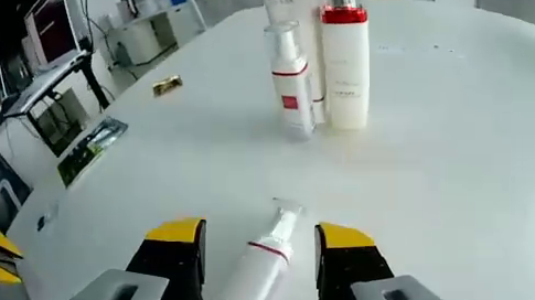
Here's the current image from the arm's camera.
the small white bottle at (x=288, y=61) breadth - 30 mm
